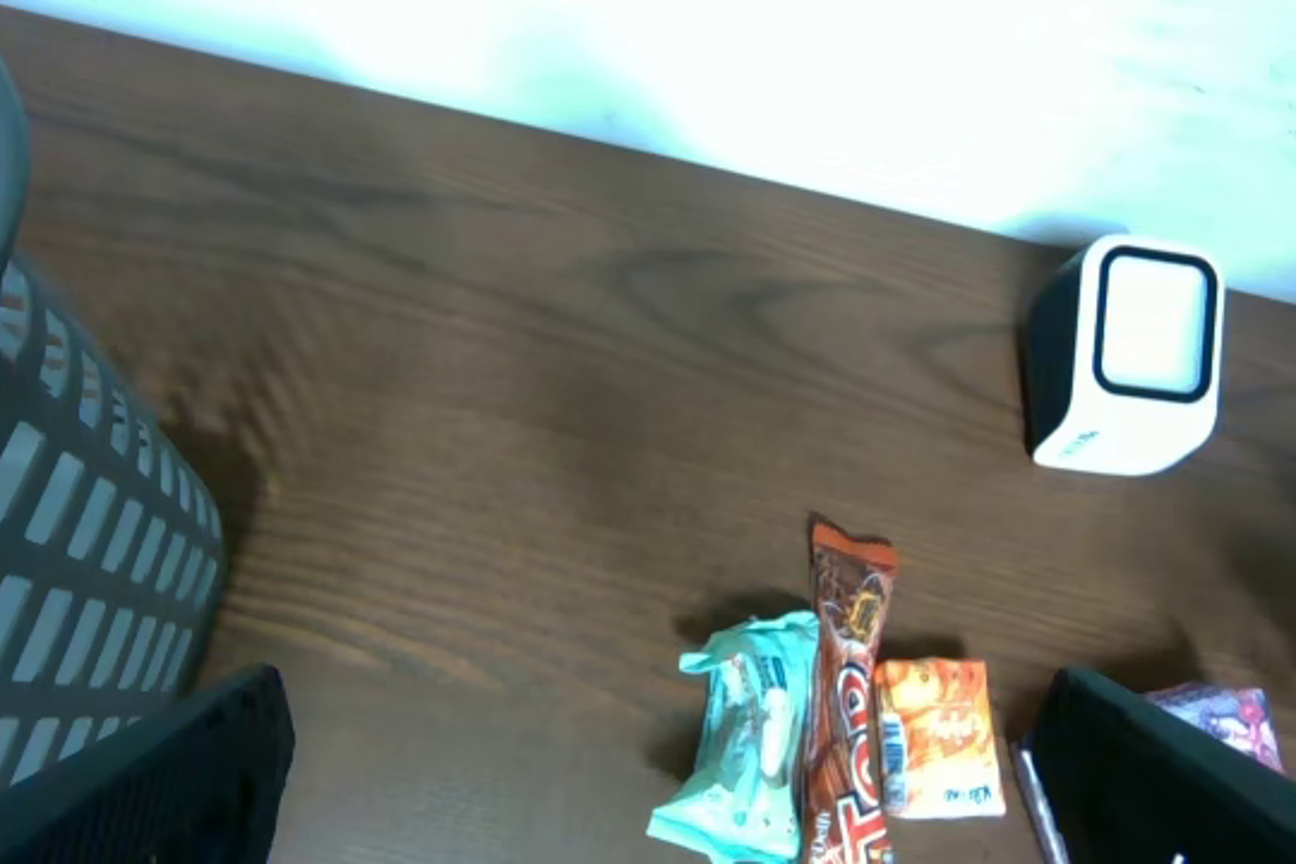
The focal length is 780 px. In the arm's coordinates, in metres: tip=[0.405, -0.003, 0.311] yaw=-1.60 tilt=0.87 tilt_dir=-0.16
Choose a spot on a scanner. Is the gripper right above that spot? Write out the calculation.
Scanner: at (1131, 356)
Spot straight below the gripper: (558, 749)
Error right in the picture ≈ 0.300 m
Error up in the picture ≈ 0.205 m
Picture right, in the arm's axes = (cos(yaw), sin(yaw)) = (cos(-1.60), sin(-1.60)) = (-0.029, -1.000)
Picture up, in the arm's axes = (-sin(yaw), cos(yaw)) = (1.000, -0.029)
Move = error right × picture right + error up × picture up = 0.300 × (-0.029, -1.000) + 0.205 × (1.000, -0.029) = (0.196, -0.306) m
New position = tip + move = (0.405, -0.003) + (0.196, -0.306) = (0.601, -0.309) m
Length of the move = √(0.196² + (-0.306)²) = 0.363 m
Lined up (within 0.02 m)? 0.363 ≥ 0.02, so no
